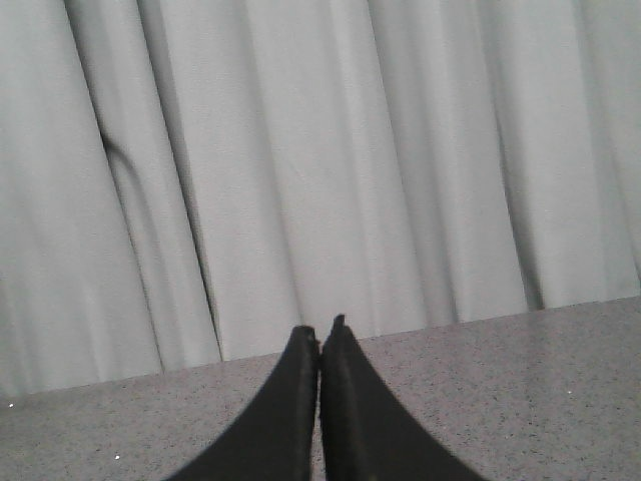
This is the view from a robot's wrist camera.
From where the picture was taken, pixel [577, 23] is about 600 mm away.
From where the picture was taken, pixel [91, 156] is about 572 mm away.
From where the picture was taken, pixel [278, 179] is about 628 mm away.
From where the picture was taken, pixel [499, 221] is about 630 mm away.
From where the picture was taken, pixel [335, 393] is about 88 mm away.
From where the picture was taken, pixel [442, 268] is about 644 mm away.
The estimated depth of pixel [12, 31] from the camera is 550 mm.
